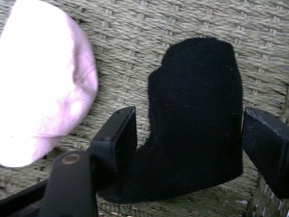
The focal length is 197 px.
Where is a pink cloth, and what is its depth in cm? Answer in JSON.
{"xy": [37, 86], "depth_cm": 11.9}
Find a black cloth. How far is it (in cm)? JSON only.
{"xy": [194, 112], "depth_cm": 12.1}
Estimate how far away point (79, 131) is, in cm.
16.4
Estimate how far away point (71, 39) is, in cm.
13.0
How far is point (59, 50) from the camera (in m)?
0.125
